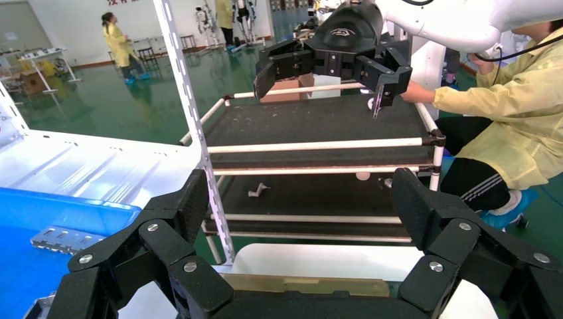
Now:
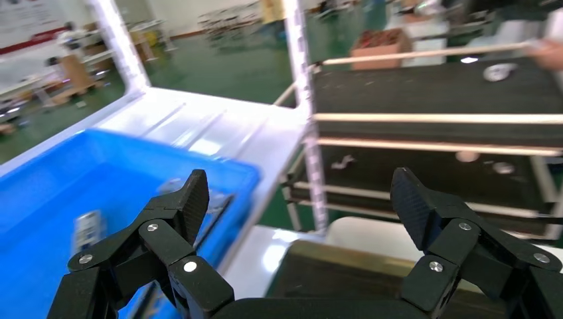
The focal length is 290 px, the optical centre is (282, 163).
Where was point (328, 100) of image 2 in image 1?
[237, 131]
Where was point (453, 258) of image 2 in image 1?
on the gripper
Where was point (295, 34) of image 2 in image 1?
[180, 79]
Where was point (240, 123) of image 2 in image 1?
[134, 163]
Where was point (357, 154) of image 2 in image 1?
[269, 182]
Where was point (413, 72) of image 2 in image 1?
[314, 104]
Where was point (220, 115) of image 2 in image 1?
[114, 155]
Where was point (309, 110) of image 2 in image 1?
[201, 148]
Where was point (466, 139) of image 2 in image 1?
[354, 162]
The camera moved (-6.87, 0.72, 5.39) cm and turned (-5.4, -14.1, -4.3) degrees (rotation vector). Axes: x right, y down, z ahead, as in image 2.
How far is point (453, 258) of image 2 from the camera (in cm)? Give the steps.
Match in image 1: it moves with the camera, so can't triangulate
Depth ≈ 8.7 cm
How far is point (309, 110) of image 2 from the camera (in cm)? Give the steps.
Match in image 1: (201, 148)
Lens distortion: small
Without the rotation = (201, 148) rotated by (5.4, 14.1, 4.3) degrees = (276, 118)
Shift in x = 276 - 309 = -33 px
Pixels from centre = 276 - 282 = -6 px
Depth = (focal length · move right - pixels from centre · move ahead) / shift = (290 · (-6.87) - (-6) · 5.39) / (-33) = (-1992.3 - (-32.34)) / (-33) = -1959.96 / (-33) = 59.4 cm
